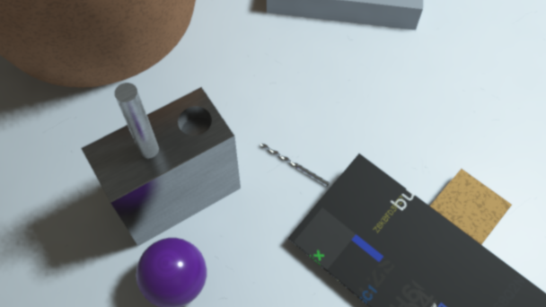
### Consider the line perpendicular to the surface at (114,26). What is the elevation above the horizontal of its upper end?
11°

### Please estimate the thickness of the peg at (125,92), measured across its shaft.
1.1 centimeters

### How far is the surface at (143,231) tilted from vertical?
0°

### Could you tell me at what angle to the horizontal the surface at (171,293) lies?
50°

